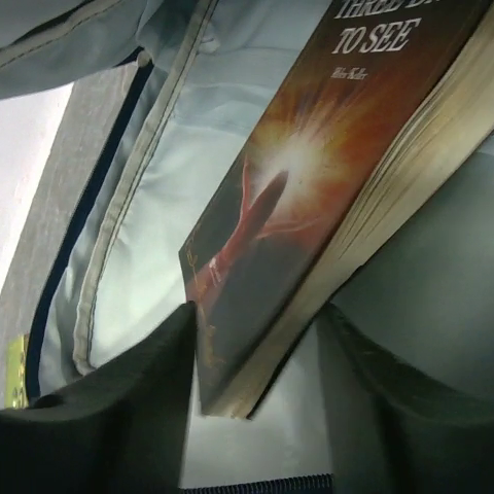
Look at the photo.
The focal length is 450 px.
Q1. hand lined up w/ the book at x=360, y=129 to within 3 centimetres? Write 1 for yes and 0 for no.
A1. 0

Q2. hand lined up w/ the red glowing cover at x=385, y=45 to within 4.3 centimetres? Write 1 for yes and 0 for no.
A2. 0

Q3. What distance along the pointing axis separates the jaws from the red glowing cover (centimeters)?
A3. 6.6 centimetres

